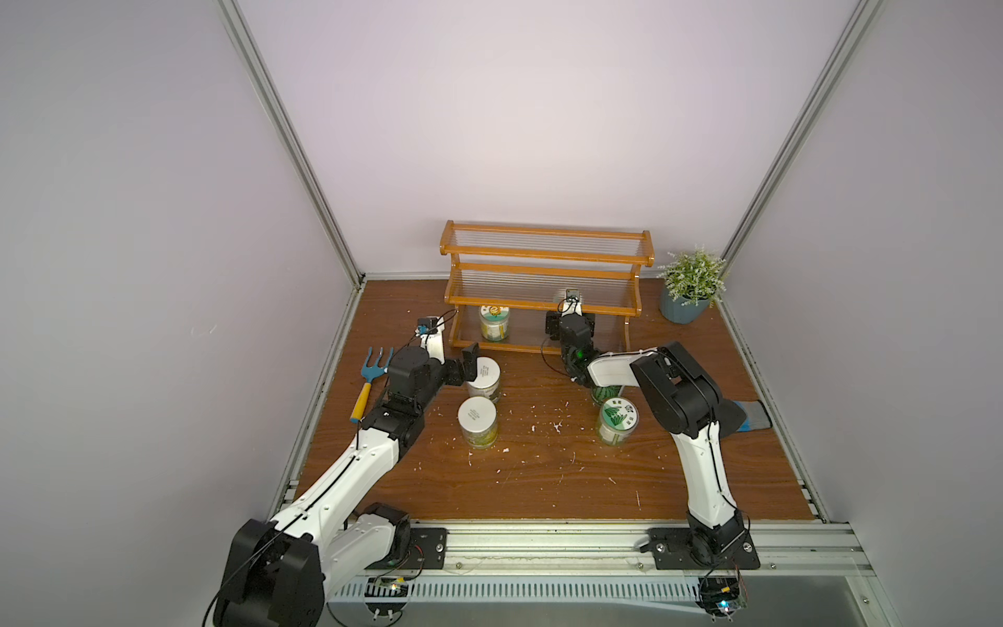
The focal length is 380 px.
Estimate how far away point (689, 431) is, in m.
0.575
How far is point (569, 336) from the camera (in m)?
0.827
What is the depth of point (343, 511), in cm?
48.0
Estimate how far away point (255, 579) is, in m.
0.432
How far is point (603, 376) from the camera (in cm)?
74.7
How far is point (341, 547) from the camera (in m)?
0.539
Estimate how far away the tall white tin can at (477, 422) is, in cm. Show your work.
Edges: (477, 395), (477, 449)
Real size: about 12.0 cm
Size in the image = 449 - 395 = 54 px
Distance = focal length * real size / size in the image = 380 * 12.0 / 54 = 84.4 cm
